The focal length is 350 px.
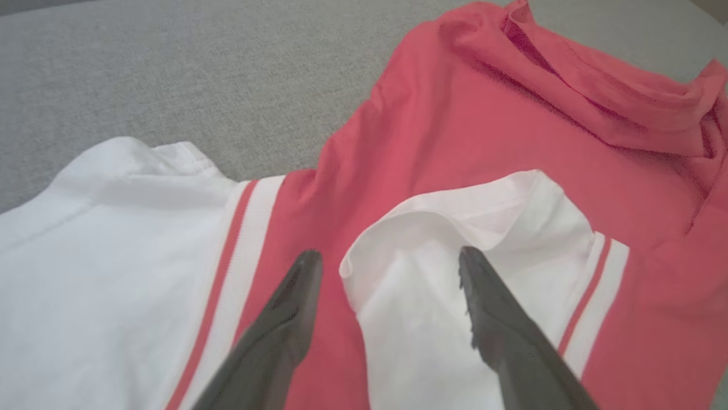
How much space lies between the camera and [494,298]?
81 millimetres

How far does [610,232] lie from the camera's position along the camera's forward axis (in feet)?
0.57

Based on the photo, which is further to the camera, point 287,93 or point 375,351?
point 287,93

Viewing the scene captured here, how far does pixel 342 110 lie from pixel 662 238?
0.19 meters

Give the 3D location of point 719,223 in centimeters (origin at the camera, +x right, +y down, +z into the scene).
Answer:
(20.2, 1.0, 17.9)

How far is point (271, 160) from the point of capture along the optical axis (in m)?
0.17

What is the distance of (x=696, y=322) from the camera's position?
0.15 meters

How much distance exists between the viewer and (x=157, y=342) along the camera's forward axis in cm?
11.7

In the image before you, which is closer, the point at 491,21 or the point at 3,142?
the point at 3,142

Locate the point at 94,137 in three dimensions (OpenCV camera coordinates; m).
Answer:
(-0.120, -0.030, 0.164)

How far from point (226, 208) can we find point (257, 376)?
8.5 centimetres

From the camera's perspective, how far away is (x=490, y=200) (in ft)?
0.49

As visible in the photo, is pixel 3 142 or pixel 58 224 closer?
pixel 58 224

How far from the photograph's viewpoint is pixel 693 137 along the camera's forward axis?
0.20 meters

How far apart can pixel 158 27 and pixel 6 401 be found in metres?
0.20

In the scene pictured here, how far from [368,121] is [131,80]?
124mm

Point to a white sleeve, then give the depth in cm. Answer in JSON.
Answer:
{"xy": [432, 299], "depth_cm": 13.0}

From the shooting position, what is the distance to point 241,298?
0.12m
